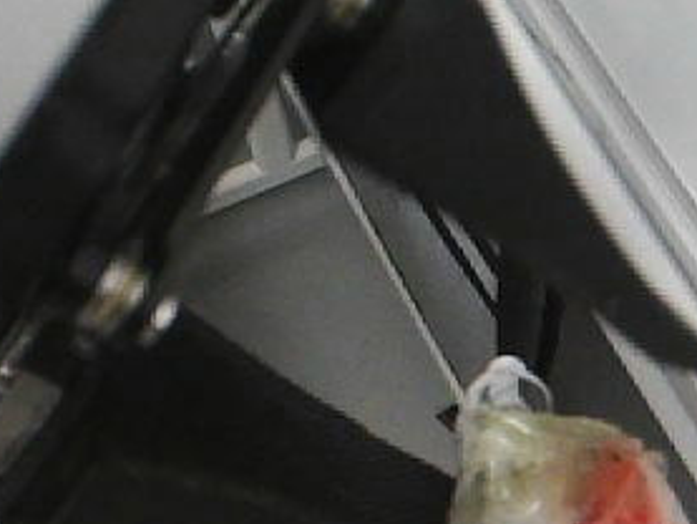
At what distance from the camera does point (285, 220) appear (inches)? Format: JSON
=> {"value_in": 52.3}
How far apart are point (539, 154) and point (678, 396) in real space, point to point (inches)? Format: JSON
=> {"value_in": 7.6}
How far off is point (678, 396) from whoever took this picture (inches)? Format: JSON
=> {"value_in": 12.9}
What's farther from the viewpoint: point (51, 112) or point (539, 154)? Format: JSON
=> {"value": "point (539, 154)"}
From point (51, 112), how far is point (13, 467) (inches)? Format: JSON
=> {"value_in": 1.8}
